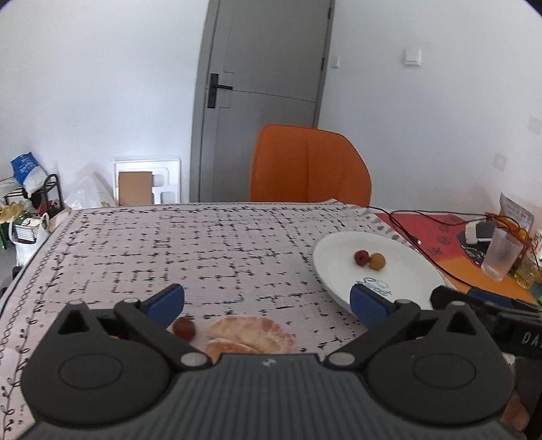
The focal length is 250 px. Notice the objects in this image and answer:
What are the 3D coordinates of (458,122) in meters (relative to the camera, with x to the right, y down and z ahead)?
(0.730, -0.401, 0.707)

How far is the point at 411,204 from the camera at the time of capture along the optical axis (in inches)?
39.65

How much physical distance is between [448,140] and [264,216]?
836mm

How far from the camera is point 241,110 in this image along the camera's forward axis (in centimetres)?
152.9

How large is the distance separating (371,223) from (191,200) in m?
1.423

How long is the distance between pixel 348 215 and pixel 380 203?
76.5 centimetres

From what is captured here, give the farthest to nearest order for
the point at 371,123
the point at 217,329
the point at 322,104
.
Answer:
the point at 322,104 > the point at 371,123 > the point at 217,329

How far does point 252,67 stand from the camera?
140.8 centimetres

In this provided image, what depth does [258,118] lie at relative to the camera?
5.222ft

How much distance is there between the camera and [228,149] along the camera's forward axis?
1625mm

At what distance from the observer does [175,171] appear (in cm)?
156.7

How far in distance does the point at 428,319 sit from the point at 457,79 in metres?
1.084

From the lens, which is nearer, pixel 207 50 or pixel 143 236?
pixel 143 236

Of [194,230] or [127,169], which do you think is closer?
[194,230]

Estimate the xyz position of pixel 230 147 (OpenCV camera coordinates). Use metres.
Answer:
(-0.258, -0.529, 1.623)

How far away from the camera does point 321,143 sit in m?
0.865

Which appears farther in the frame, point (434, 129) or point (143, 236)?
point (434, 129)

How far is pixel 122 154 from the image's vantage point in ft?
4.651

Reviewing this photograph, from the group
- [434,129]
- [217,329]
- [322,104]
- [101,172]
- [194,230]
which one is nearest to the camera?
[217,329]

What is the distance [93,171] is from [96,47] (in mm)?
860

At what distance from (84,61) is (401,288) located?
76.14 inches

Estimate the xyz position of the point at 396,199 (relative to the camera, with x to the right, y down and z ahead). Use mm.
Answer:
(610, -125, 1097)

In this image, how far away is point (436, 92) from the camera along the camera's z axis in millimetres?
771
